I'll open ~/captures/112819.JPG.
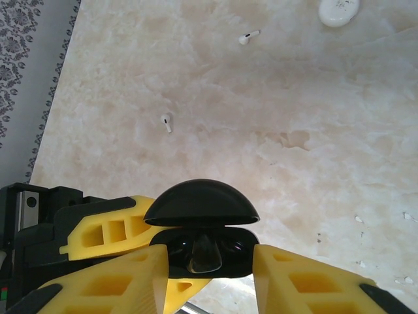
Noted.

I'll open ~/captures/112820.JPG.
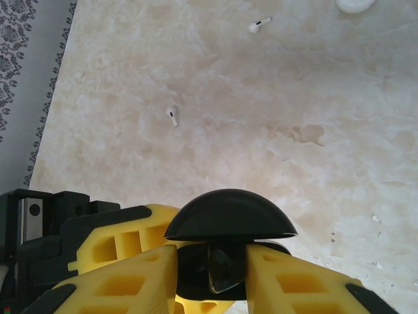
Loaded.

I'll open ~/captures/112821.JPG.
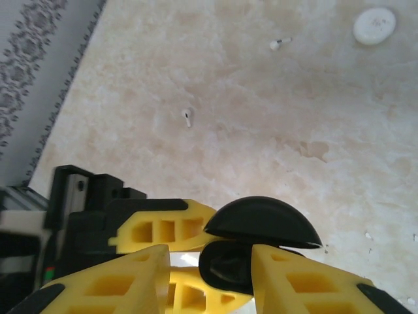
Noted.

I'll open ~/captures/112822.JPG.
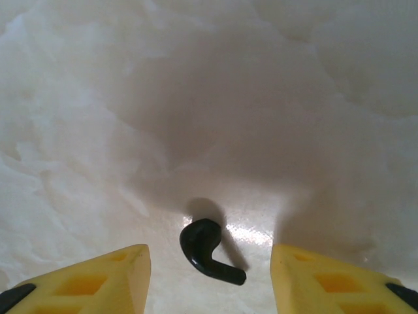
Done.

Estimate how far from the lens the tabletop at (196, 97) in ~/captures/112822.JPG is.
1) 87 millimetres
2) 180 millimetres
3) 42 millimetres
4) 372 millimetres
1) 87 millimetres
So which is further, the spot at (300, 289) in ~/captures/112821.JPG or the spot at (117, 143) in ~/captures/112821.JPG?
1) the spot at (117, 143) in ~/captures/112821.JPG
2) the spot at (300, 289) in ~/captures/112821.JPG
1) the spot at (117, 143) in ~/captures/112821.JPG
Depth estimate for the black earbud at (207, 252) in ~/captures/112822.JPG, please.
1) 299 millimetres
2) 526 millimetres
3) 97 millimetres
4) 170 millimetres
3) 97 millimetres
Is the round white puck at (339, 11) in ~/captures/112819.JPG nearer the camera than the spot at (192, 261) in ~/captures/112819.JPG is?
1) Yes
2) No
2) No
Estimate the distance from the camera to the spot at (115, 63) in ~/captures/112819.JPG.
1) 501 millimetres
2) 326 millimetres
1) 501 millimetres
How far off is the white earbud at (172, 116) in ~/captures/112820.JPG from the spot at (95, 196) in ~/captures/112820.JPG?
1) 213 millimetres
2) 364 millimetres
1) 213 millimetres
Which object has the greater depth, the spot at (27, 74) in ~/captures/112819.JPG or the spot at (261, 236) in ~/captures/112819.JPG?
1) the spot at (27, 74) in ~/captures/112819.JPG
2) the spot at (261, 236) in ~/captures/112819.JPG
1) the spot at (27, 74) in ~/captures/112819.JPG
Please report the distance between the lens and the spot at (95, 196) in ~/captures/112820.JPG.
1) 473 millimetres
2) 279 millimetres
1) 473 millimetres
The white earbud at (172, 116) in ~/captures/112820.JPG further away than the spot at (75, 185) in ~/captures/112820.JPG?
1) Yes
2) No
2) No
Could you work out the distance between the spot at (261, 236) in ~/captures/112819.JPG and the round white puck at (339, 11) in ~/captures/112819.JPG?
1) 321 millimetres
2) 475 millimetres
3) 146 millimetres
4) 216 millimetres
1) 321 millimetres
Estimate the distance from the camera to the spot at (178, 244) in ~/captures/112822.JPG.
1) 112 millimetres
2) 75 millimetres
1) 112 millimetres
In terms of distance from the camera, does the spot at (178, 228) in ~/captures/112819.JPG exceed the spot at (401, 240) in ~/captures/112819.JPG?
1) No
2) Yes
1) No
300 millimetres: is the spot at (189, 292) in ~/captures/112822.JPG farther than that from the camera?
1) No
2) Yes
1) No
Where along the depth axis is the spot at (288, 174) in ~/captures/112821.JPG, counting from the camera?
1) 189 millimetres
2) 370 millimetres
2) 370 millimetres
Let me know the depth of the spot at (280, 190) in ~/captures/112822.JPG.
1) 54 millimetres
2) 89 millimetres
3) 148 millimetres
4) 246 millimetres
2) 89 millimetres
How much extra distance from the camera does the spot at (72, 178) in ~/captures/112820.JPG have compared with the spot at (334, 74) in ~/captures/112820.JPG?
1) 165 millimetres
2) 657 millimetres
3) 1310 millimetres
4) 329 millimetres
1) 165 millimetres
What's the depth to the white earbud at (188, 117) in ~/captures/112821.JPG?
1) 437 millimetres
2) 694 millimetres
1) 437 millimetres
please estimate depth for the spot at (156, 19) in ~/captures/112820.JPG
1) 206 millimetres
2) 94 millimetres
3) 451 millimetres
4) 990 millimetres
3) 451 millimetres
